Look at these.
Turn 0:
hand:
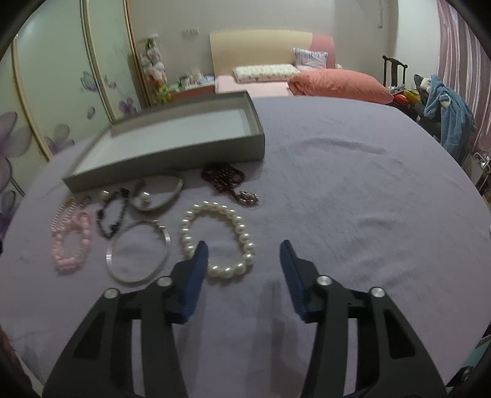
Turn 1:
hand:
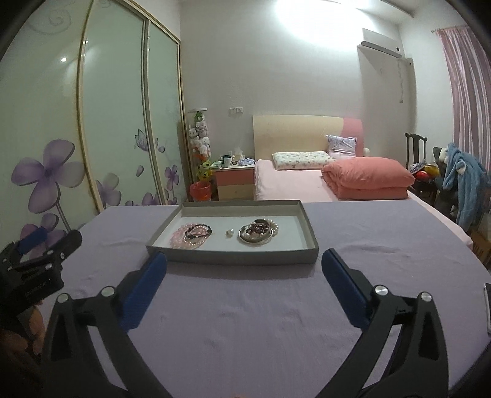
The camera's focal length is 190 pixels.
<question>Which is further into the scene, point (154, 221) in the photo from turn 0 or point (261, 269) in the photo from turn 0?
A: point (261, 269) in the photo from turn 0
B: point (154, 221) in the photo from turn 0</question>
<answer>B</answer>
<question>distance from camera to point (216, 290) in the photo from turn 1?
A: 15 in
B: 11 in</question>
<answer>B</answer>
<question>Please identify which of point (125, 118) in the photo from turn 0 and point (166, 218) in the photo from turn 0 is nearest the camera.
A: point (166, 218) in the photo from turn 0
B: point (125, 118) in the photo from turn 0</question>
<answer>A</answer>
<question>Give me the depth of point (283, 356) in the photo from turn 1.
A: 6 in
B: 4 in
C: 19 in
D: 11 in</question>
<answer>A</answer>
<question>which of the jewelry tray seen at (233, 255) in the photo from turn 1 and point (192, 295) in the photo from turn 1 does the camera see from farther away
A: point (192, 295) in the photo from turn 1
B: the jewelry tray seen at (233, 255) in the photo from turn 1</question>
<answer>B</answer>
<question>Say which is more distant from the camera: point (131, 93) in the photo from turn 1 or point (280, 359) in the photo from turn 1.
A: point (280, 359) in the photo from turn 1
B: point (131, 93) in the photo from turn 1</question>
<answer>B</answer>
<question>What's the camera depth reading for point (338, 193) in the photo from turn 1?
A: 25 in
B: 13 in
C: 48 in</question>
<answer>C</answer>
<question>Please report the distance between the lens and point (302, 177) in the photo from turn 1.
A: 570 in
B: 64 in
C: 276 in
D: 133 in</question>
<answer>B</answer>
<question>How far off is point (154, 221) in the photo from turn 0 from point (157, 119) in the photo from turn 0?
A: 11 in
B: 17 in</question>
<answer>A</answer>
